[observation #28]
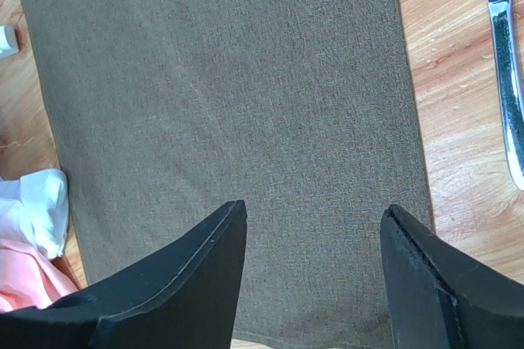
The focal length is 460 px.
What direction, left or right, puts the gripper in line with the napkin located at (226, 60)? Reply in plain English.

Should be left.

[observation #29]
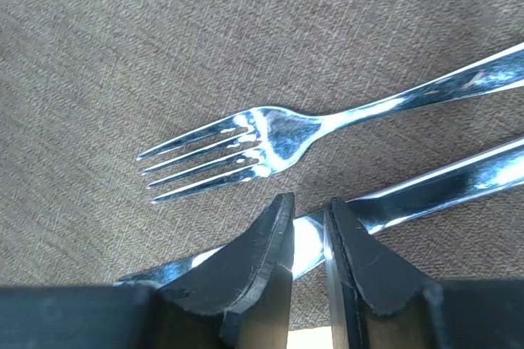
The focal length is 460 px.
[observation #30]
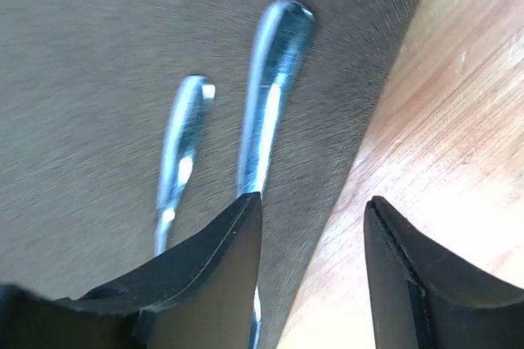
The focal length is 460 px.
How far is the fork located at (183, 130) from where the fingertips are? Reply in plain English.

Around 7.8 centimetres, I'd say.

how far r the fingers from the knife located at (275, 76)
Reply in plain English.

The knife located at (275, 76) is 5.6 centimetres away.

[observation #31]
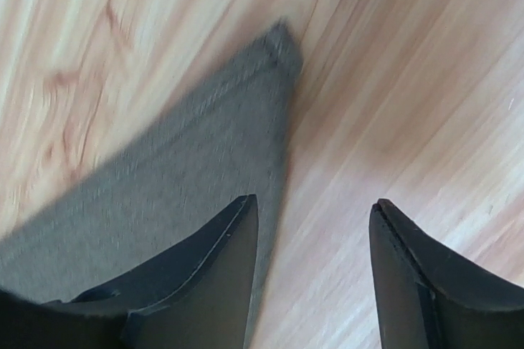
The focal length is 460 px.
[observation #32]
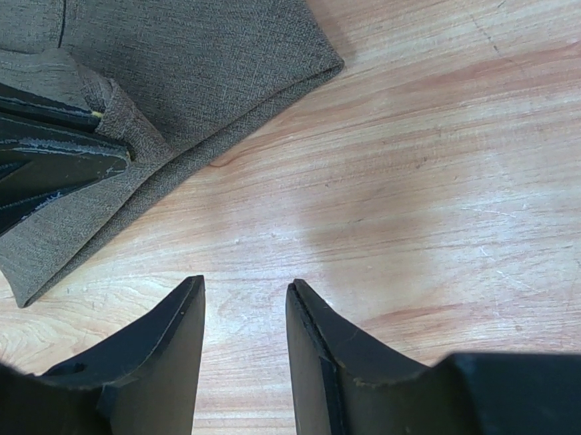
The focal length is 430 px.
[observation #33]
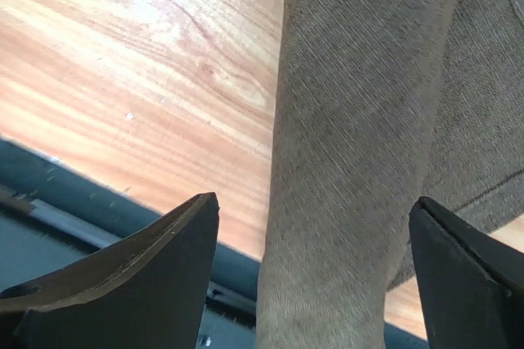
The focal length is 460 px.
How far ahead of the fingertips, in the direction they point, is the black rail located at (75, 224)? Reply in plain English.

Approx. 4.1 centimetres.

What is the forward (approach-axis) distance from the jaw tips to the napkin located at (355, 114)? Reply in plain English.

I'd say 3.5 centimetres.

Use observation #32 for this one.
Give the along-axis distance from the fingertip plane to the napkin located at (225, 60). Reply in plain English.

Looks like 10.4 centimetres.

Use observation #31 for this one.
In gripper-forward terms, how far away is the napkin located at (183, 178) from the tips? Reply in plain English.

Something like 3.6 centimetres.

